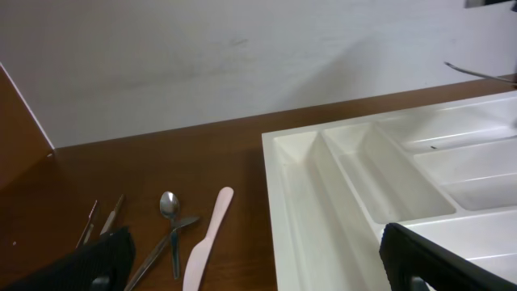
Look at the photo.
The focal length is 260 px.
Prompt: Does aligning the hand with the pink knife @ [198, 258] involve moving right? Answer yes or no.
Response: No.

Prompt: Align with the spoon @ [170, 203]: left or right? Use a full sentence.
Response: Relative to the gripper, the spoon @ [170, 203] is on the left.

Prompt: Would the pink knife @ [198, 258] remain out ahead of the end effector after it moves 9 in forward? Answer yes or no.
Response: No.

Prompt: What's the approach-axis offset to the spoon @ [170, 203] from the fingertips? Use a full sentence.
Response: For the fingertips to be even with the spoon @ [170, 203], the arm must advance 22 cm.

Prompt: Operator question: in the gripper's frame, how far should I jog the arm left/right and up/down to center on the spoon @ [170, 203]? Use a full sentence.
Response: The alignment correction needed for the spoon @ [170, 203] in the end effector's frame is 13 cm to the left and 16 cm down.

